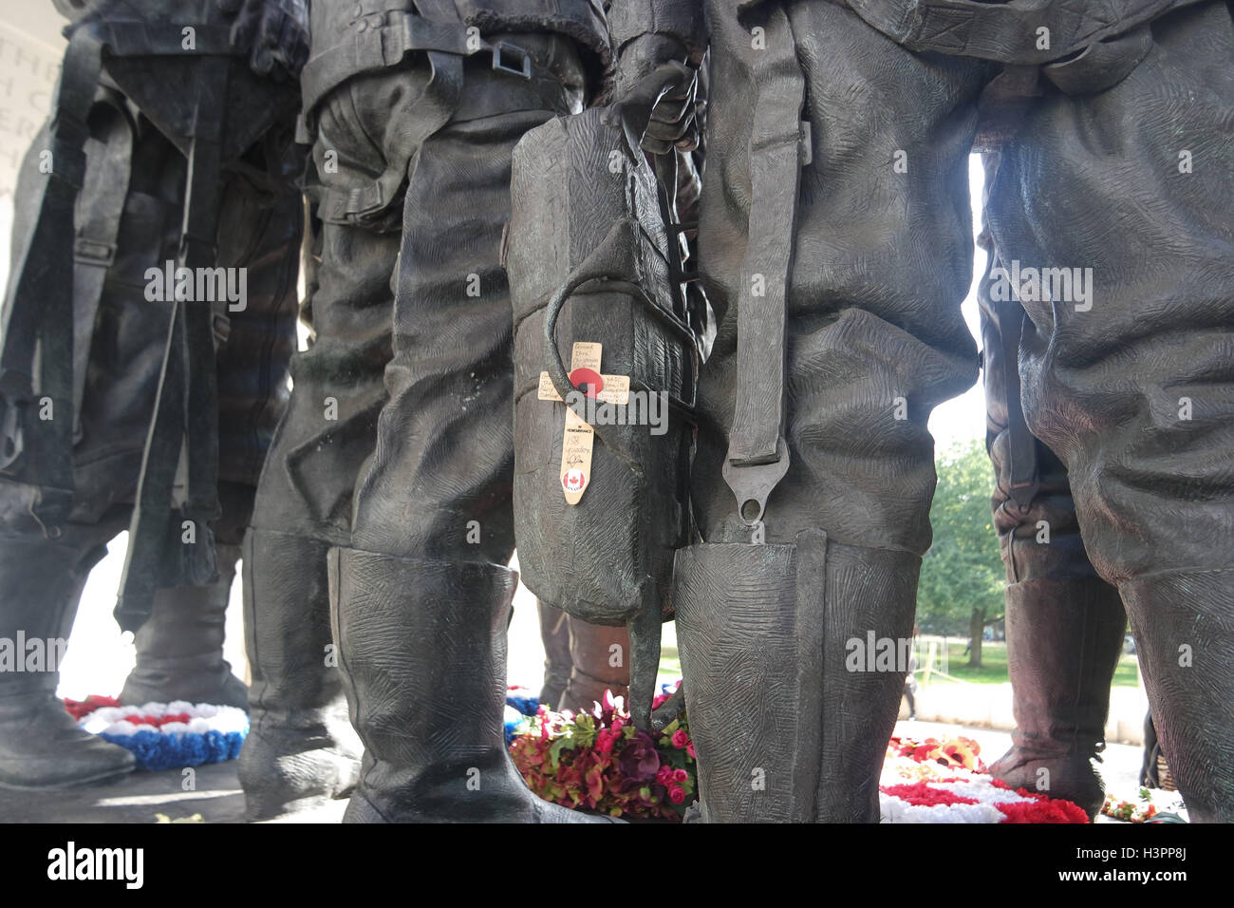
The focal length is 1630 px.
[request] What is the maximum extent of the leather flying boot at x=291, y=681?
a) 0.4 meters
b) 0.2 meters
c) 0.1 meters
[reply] a
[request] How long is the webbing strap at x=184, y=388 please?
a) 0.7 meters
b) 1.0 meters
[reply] b
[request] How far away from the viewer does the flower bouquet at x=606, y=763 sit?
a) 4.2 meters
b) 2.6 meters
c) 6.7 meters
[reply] b
